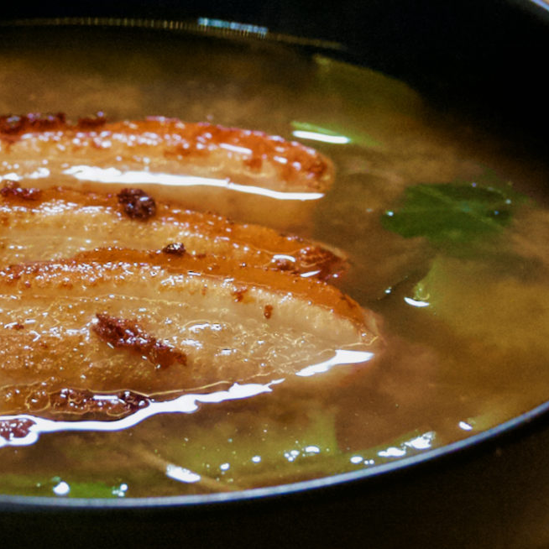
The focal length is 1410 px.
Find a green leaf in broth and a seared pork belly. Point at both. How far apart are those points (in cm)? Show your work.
Green leaf in broth: at (452, 212), depth ≈ 17.6 cm
Seared pork belly: at (54, 276), depth ≈ 15.5 cm
Offset in the image plane ≈ 5.0 cm
Depth offset = 17.6 - 15.5 = 2.1 cm
Straight-line distance = √(offset in the image plane² + depth offset²) = √(5.0² + 2.1²) = 5.4 cm
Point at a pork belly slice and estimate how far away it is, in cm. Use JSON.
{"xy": [5, 236], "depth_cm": 16.2}
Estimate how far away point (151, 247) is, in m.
0.163
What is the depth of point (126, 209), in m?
0.165
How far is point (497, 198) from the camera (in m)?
0.178
